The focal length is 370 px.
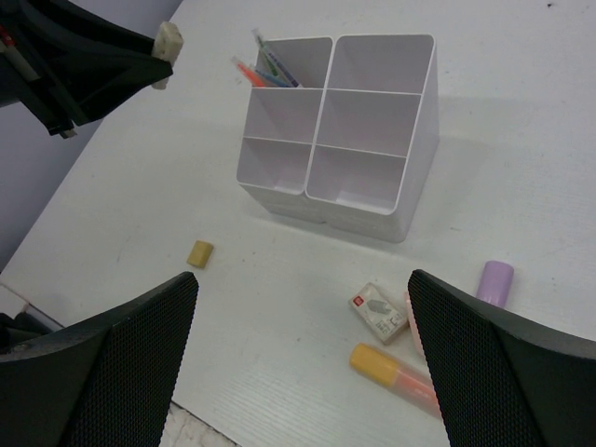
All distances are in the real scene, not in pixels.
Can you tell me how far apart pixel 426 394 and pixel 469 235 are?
155mm

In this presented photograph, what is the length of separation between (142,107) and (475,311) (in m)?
0.743

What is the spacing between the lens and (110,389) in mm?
84

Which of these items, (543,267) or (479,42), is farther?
(479,42)

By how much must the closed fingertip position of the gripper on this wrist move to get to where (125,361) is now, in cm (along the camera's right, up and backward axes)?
(-4.4, -1.5, 5.8)

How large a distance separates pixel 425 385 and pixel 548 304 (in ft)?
0.411

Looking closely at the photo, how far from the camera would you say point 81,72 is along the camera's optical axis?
0.244m

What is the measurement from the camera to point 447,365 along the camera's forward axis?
0.111 meters

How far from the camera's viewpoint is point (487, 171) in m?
0.378

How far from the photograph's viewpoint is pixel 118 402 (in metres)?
0.088

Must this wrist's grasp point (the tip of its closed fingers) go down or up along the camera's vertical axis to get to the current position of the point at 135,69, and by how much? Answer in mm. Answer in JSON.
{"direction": "up", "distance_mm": 137}

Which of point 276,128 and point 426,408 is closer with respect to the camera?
point 426,408

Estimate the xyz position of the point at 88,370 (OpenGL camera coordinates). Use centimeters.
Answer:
(-4.5, -2.9, -7.6)

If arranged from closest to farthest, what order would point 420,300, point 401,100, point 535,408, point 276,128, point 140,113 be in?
1. point 535,408
2. point 420,300
3. point 401,100
4. point 276,128
5. point 140,113

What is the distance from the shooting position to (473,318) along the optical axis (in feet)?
0.306

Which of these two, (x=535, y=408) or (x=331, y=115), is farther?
(x=331, y=115)

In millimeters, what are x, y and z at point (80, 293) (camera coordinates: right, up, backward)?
(-332, -95, -536)

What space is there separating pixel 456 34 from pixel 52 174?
29.70 inches

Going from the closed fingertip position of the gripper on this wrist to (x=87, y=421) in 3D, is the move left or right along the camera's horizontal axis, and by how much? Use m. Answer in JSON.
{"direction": "left", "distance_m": 0.044}

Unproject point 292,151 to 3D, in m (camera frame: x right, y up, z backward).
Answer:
(-0.013, 0.083, -0.392)

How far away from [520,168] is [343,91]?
195 millimetres

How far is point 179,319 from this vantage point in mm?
130

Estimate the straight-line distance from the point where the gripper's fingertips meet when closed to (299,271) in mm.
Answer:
264

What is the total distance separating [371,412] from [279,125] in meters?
0.327

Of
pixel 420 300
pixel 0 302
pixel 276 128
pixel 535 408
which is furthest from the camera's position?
pixel 0 302

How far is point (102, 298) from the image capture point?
1.687 feet

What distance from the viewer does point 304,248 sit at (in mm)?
423
